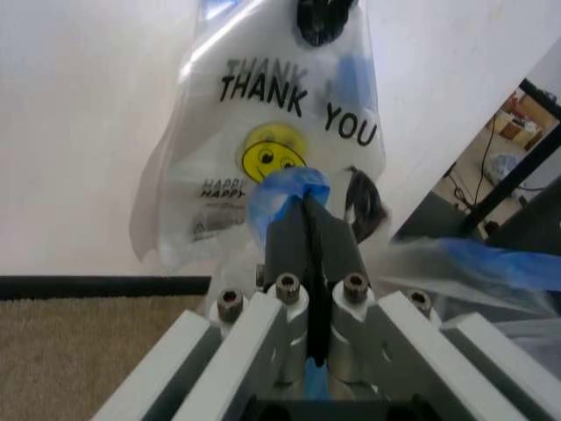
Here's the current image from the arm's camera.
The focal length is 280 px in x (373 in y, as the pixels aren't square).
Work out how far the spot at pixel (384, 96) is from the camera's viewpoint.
About 19.4 inches.
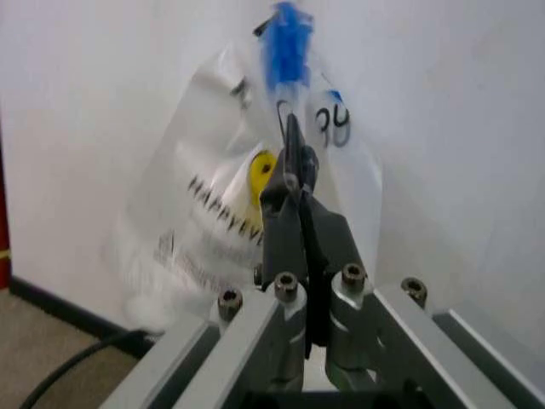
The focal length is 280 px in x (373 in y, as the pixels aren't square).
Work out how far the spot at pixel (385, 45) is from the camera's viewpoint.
About 17.7 inches.
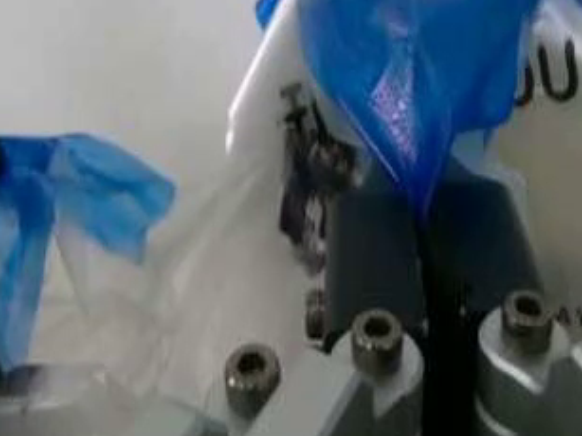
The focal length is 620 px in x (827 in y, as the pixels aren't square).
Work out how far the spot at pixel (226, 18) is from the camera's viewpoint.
About 21.7 inches.
